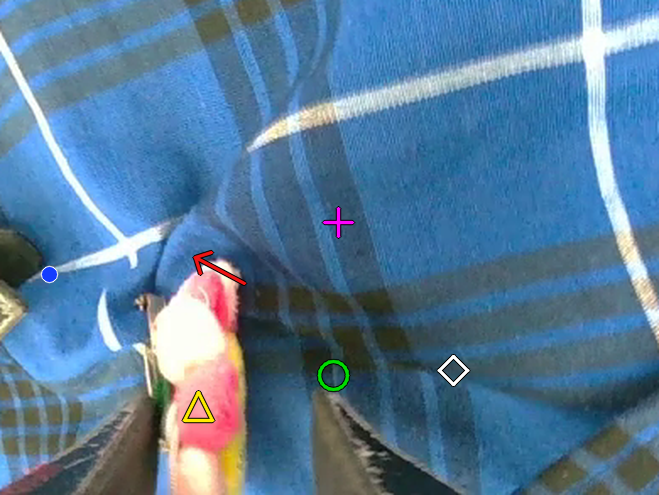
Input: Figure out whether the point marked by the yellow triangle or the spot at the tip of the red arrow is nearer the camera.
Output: point marked by the yellow triangle
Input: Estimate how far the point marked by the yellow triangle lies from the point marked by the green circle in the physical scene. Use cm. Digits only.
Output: 3.8
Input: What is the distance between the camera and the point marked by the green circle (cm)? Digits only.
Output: 15.6
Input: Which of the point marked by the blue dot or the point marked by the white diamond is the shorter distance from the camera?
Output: point marked by the white diamond
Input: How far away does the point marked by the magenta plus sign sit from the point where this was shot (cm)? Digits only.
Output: 14.0
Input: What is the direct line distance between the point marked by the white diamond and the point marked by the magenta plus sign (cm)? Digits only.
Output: 3.9
